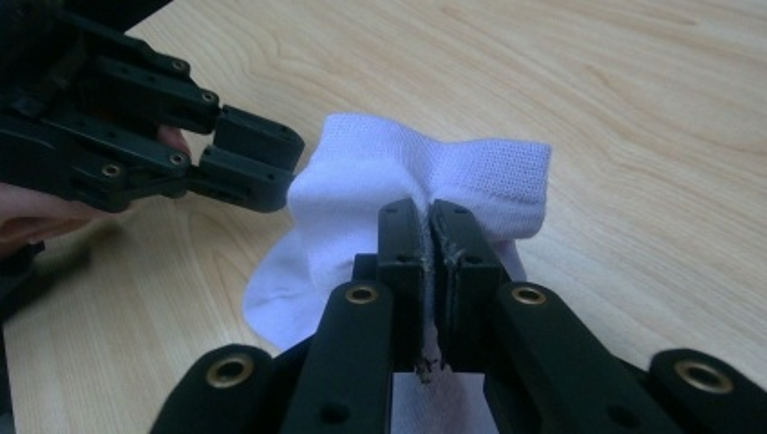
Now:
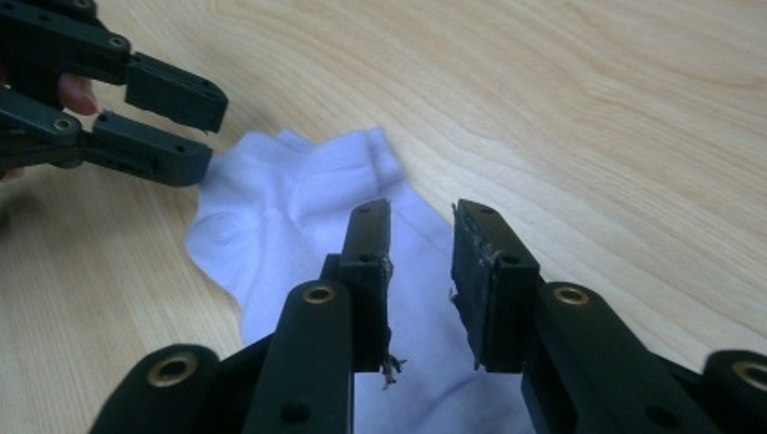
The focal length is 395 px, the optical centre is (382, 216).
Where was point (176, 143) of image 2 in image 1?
moved
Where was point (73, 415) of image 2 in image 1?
out of view
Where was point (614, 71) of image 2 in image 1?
[637, 137]
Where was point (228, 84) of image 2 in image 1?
hidden
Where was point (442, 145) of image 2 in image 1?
hidden
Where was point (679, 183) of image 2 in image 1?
[709, 254]
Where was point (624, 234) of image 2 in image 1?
[656, 307]
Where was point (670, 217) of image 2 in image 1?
[702, 291]
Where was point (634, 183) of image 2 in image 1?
[663, 254]
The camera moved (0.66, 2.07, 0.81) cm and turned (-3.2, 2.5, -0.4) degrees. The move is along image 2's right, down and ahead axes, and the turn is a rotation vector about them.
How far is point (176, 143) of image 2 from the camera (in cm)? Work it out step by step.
Match in image 1: it moved, so can't triangulate
Depth by eye ≈ 15.5 cm
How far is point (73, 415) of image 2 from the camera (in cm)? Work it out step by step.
Match in image 1: out of view, so can't triangulate
Depth by eye ≈ 16.1 cm
